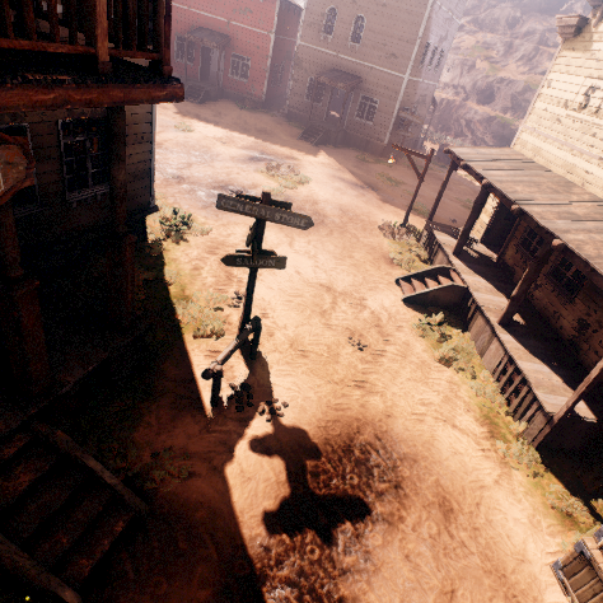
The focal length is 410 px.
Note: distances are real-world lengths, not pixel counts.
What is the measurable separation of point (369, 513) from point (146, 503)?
326 cm

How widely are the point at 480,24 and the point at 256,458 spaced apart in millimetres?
64952

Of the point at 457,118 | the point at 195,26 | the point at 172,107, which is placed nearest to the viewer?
the point at 172,107

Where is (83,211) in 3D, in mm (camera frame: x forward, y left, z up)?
(9026, 4583, 1875)

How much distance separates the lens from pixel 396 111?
26415mm

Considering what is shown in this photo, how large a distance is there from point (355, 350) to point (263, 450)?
364cm

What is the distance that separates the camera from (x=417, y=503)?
6458mm

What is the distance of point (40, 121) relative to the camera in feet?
24.3

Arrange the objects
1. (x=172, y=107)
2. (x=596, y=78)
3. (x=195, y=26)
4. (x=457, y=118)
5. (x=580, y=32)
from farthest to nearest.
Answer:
1. (x=457, y=118)
2. (x=195, y=26)
3. (x=172, y=107)
4. (x=580, y=32)
5. (x=596, y=78)

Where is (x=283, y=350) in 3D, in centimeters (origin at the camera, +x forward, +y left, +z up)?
(897, 39, -109)

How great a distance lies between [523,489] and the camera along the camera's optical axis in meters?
7.10

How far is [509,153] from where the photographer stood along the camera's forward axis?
1373 centimetres

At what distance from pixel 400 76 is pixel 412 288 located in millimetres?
18984

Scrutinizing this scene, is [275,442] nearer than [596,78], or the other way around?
[275,442]

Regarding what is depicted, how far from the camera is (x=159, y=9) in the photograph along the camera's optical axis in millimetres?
4743

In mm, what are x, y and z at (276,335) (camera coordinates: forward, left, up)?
(9393, 550, -790)

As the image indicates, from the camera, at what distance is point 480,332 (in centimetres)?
1066

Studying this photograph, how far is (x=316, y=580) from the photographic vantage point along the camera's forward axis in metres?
5.21

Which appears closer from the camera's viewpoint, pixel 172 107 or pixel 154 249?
pixel 154 249

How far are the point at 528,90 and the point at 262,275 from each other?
44.0 meters

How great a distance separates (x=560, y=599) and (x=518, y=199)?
8.18 m

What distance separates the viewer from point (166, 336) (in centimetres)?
852

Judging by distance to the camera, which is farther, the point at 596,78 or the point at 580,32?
the point at 580,32
